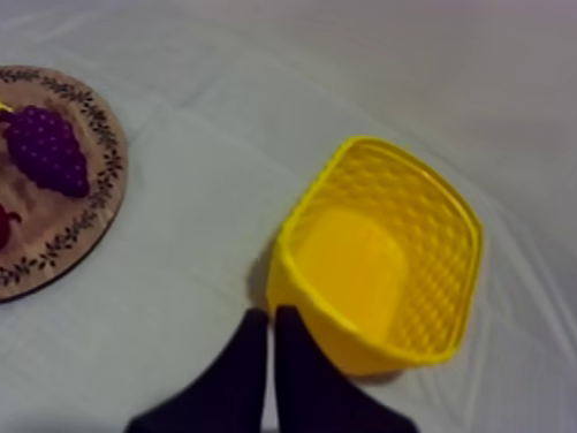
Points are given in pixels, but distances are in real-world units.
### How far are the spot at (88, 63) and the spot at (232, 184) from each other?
24.9 centimeters

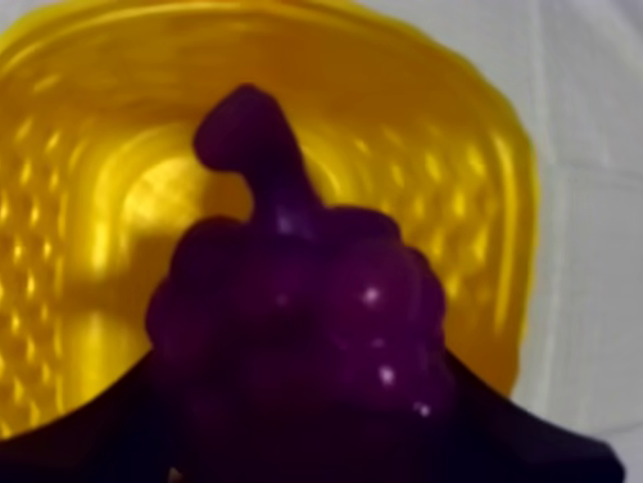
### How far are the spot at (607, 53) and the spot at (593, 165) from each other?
7.5 centimeters

